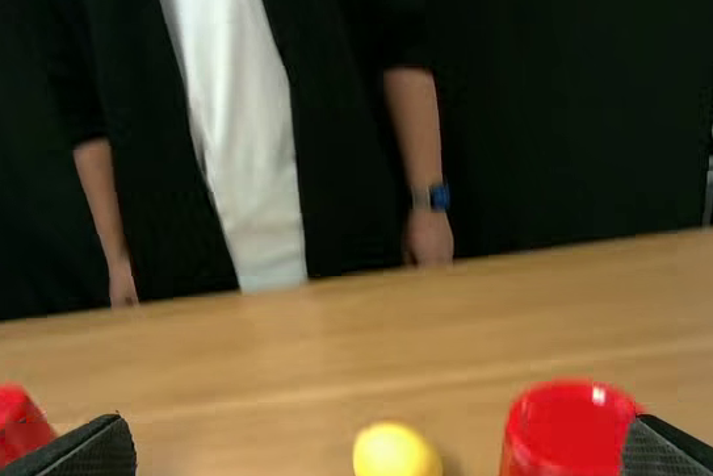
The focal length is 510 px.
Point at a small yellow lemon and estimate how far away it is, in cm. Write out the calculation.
Position in the image: (397, 464)
Edges: (353, 469), (441, 469)
Apparent span = 441 − 353 = 88 px
True span ≈ 5.6 cm
Distance = focal length × true span ÷ apparent span = 510 × 5.6 ÷ 88 = 32.5 cm
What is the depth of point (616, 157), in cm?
85.5
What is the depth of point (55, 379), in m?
0.54
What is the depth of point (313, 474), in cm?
36.8
